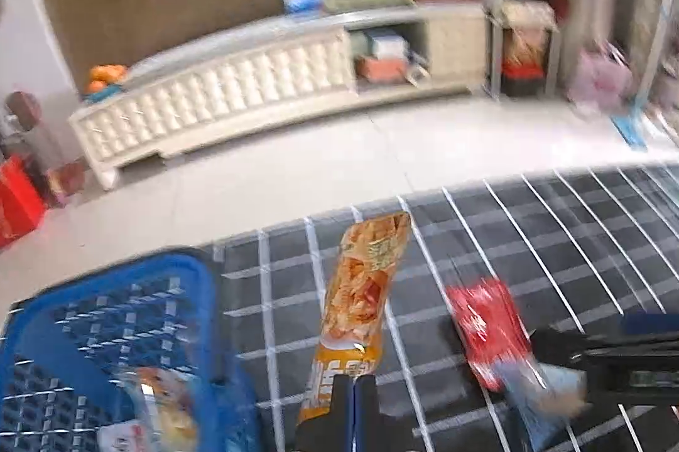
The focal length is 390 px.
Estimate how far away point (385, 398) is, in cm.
27.2
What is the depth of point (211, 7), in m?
1.254
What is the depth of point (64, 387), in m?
0.221
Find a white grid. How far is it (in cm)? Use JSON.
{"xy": [565, 238], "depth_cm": 34.7}
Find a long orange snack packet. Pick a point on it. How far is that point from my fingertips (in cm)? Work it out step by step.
Where the fingertips would meet: at (350, 382), depth: about 13.1 cm
Long orange snack packet: at (361, 295), depth: about 14.2 cm
Ahead = object depth - fingertip depth = 14.2 - 13.1 = 1.1 cm
Right of the fingertips: about 0.4 cm
Down from the fingertips: about -3.0 cm
Distance = sqrt(ahead^2 + right^2 + down^2) = sqrt(1.1^2 + 0.4^2 + (-3.0)^2) = 3.2 cm
